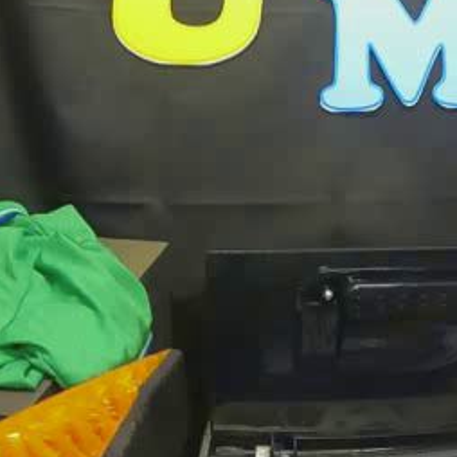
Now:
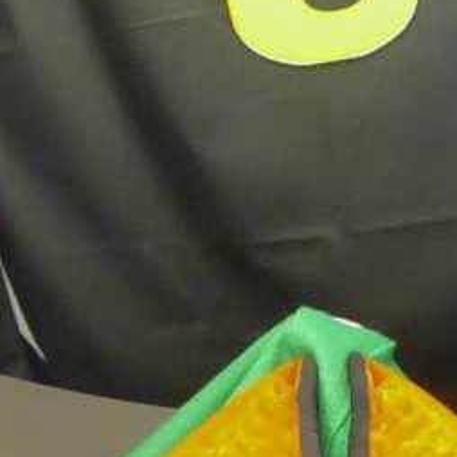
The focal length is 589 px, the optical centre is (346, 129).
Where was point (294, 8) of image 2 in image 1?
[162, 18]
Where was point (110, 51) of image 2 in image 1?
[6, 23]
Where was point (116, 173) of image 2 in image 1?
out of view
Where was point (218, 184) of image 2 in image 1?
[64, 148]
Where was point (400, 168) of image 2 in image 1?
[214, 156]
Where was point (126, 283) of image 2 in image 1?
out of view
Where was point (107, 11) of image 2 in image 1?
out of view
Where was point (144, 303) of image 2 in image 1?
out of view
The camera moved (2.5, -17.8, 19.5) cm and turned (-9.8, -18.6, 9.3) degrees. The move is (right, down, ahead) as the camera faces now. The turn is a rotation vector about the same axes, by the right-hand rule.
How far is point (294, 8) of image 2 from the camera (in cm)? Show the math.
Match in image 1: (162, 18)
Lens distortion: too large to triangulate
Depth ≈ 85.0 cm
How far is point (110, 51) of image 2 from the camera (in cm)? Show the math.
Match in image 1: (6, 23)
Lens distortion: too large to triangulate
Depth ≈ 85.8 cm
